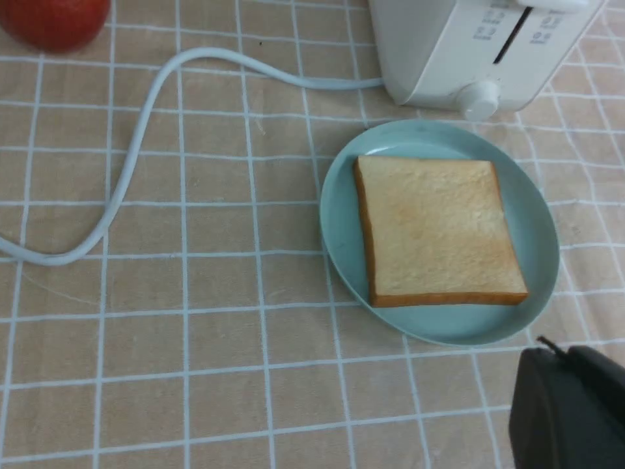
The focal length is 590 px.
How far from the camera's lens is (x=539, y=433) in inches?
3.83

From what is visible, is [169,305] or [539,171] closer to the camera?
[169,305]

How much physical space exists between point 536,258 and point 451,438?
0.481ft

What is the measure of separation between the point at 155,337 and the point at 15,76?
0.685ft

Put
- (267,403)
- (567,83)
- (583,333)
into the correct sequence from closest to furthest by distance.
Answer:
(267,403) → (583,333) → (567,83)

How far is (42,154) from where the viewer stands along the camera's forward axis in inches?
15.39

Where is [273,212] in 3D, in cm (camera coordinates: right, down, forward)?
(-2.8, -1.6, 41.9)

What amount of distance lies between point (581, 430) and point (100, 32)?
450mm

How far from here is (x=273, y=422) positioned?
355mm

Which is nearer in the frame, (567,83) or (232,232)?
(232,232)

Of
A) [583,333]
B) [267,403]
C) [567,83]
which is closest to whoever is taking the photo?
[267,403]

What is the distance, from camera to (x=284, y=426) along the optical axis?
356 millimetres

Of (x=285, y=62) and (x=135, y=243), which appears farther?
(x=285, y=62)

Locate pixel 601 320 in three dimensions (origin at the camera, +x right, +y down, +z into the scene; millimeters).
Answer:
(229, 68, 461)

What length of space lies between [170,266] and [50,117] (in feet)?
0.44

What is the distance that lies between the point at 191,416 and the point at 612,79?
1.723 feet

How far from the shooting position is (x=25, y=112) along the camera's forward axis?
0.40m

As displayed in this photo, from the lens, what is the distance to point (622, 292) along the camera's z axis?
0.48 meters

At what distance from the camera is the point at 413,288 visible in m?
0.39

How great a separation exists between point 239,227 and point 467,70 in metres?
0.20

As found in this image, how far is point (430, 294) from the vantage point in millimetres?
397

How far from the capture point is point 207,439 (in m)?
0.34

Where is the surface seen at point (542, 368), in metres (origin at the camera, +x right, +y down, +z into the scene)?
(0.041, 0.024, 0.103)
